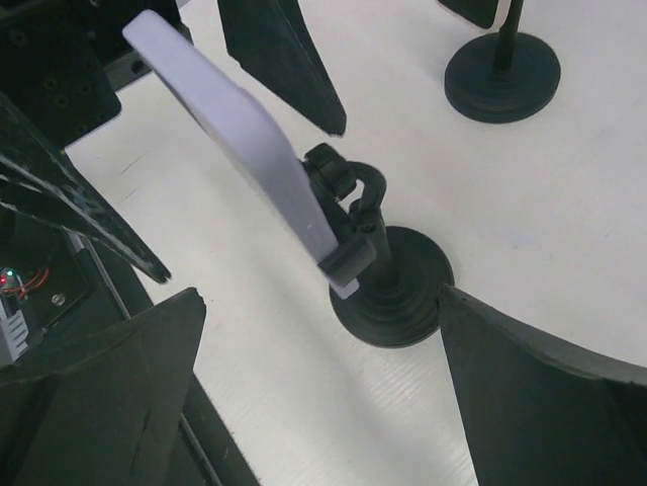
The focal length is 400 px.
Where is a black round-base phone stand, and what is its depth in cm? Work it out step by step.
Position in the image: (503, 75)
Endpoints: (463, 114), (542, 41)
Span in the image = √((542 − 463)² + (114 − 41)²) = 108 px
Actual span ≈ 11.1 cm
Depth = focal length × actual span / span in the image = 400 × 11.1 / 108 = 41.1 cm
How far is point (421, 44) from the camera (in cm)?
46.5
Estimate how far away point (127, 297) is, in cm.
43.6
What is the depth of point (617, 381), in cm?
6.3
